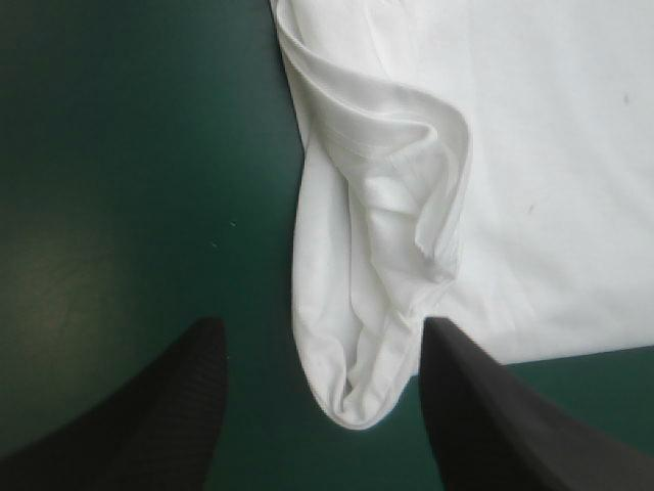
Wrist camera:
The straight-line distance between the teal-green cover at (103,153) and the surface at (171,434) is 18 centimetres.
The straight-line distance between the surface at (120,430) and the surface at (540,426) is 6 centimetres.
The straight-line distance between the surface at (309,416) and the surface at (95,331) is 11 centimetres.
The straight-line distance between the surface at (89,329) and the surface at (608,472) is 23 centimetres.
